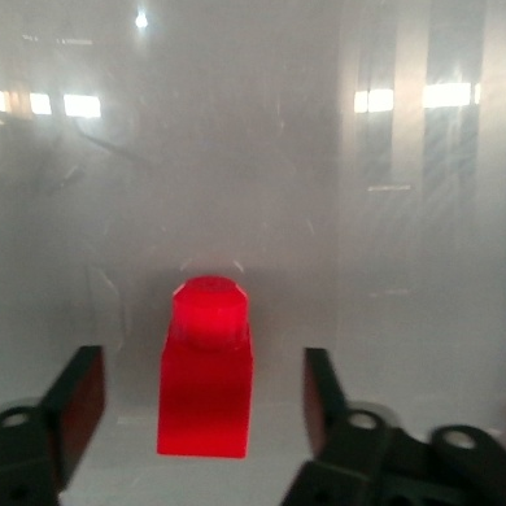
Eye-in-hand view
Q: If the end effector should aim straight at the red block, what in-plane move is needed? [millimeters]
A: 1 millimeter to the right, then 5 millimeters up
